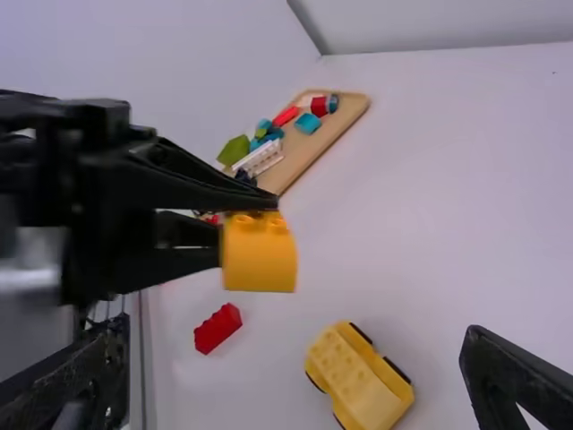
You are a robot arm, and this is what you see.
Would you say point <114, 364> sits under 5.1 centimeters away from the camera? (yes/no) No.
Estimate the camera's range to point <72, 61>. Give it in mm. Around 715 millimeters.
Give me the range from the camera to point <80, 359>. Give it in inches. Around 3.1 inches.
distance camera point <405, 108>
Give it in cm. Around 52.4 centimeters.
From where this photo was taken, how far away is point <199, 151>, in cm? Around 88.8 centimeters.
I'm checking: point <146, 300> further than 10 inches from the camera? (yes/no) Yes.
